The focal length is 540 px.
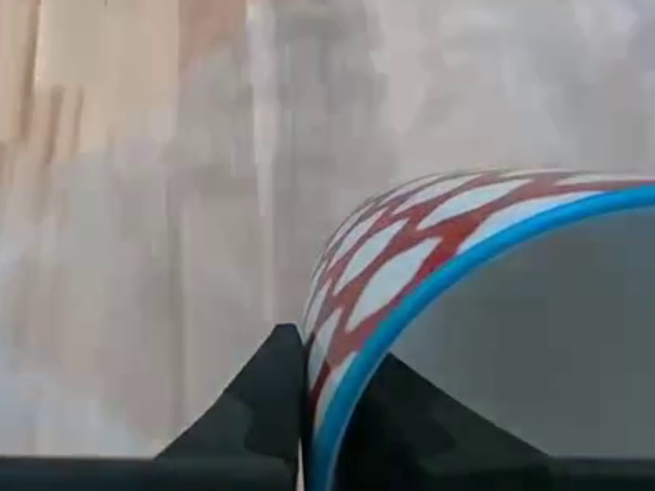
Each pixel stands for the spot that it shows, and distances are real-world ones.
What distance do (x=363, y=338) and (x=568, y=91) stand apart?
373mm

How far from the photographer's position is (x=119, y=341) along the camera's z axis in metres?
0.265

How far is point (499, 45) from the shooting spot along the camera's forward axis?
392 millimetres

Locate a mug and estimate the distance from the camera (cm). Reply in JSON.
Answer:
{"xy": [604, 332], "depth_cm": 12.5}

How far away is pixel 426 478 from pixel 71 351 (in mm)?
249

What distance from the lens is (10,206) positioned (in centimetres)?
28.0

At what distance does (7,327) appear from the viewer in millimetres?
256

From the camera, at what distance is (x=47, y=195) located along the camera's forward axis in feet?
0.942

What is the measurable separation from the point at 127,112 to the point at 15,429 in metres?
0.190

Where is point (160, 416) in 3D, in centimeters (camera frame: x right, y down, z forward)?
(-8.3, 8.5, 25.6)

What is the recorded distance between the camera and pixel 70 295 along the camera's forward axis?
0.269 m

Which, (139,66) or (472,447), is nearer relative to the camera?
(472,447)

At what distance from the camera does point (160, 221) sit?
295 millimetres

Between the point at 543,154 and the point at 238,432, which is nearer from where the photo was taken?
the point at 238,432

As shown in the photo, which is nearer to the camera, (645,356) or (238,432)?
(238,432)

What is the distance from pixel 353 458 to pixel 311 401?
0.034 ft

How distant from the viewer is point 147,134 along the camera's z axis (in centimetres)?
31.4

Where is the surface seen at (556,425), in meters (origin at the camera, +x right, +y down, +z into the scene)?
(0.051, 0.041, 0.127)
